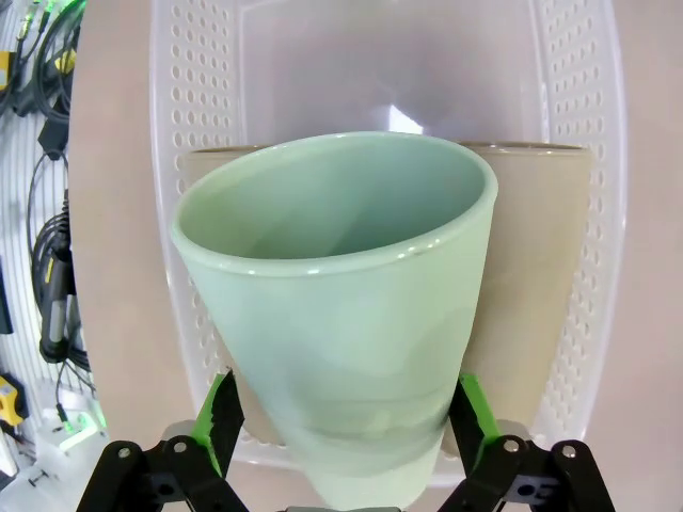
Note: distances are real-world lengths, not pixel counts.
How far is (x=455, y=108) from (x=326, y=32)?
97 mm

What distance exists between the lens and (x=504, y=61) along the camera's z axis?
0.20 m

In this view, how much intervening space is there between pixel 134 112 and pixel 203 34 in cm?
11.5

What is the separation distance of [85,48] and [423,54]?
0.972 ft

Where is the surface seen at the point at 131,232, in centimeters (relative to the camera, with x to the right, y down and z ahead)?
(-16.6, -3.2, 27.3)

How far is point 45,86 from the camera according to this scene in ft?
1.30

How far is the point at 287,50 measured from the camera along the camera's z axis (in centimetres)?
22.5

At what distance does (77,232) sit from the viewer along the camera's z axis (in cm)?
28.6

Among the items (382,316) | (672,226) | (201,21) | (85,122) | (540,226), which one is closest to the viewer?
(382,316)

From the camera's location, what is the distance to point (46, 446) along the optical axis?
424 mm

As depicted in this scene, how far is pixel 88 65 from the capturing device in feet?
0.84

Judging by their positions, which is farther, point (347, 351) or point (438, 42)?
point (438, 42)

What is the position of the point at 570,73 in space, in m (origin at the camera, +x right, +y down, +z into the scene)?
(0.118, -0.103, 0.159)

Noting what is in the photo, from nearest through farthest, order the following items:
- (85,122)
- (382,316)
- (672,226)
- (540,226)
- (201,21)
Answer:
(382,316) < (540,226) < (201,21) < (672,226) < (85,122)

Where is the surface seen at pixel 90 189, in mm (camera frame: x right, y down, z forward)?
(-215, -70, 276)

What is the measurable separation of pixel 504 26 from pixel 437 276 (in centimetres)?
21.5

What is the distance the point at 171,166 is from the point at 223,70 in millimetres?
83

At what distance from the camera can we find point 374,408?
0.309ft

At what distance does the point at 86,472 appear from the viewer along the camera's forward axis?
43.8cm

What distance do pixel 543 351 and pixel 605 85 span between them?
0.395ft

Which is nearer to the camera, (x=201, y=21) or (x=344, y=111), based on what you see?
(x=201, y=21)

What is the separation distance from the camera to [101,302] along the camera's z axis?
29.2 centimetres

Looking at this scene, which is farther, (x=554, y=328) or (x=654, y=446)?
(x=654, y=446)
